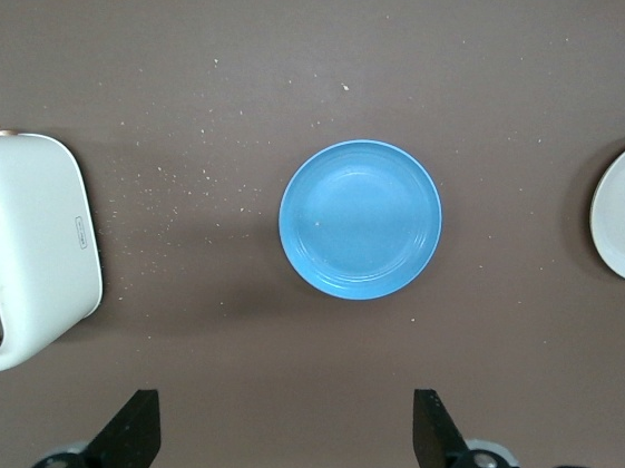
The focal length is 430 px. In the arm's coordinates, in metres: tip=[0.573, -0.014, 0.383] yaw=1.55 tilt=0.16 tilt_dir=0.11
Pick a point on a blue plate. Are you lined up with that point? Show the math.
Blue plate: at (360, 208)
Going straight down, the gripper lands at: (300, 211)
Error right in the picture ≈ 0.075 m
Error up in the picture ≈ 0.001 m
Picture right, in the arm's axes = (cos(yaw), sin(yaw)) = (cos(1.55), sin(1.55)) = (0.021, 1.000)
Picture up, in the arm's axes = (-sin(yaw), cos(yaw)) = (-1.000, 0.021)
Move = error right × picture right + error up × picture up = 0.075 × (0.021, 1.000) + 0.001 × (-1.000, 0.021) = (0.001, 0.075) m
Target = tip + move = (0.573, -0.014) + (0.001, 0.075) = (0.574, 0.061) m
Length of the move = √(0.001² + 0.075²) = 0.075 m
Lined up (within 0.02 m)? 0.075 ≥ 0.02, so no
